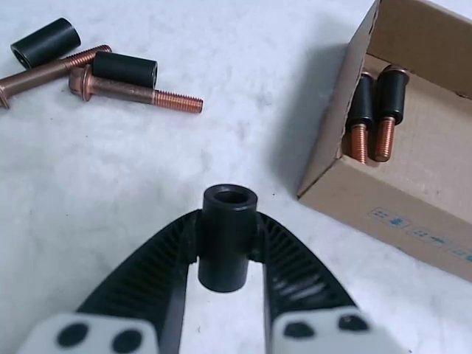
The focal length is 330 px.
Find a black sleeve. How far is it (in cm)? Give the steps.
Pixel: (227, 237)
Opposite edges: (223, 292), (232, 184)
Size in pixels = sqrt((232 - 223)^2 + (292 - 184)^2) = 108 px
Actual size: about 4.1 cm
Distance from the camera = focal length * actual size / size in pixels = 330 * 4.1 / 108 = 12.5 cm
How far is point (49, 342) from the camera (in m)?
0.068
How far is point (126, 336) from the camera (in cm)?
7.1
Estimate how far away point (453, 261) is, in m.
0.171
